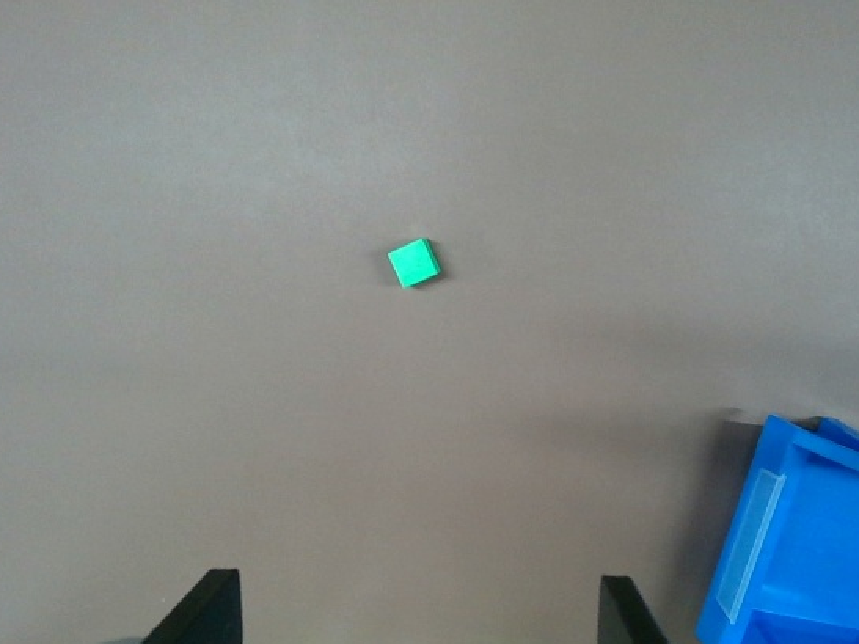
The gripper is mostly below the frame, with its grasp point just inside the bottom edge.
lateral gap from the fingertips to the green cube at x=413, y=263 ... Left 0.03m.
EE vertical move in image to aim at the green cube at x=413, y=263 ... Up.
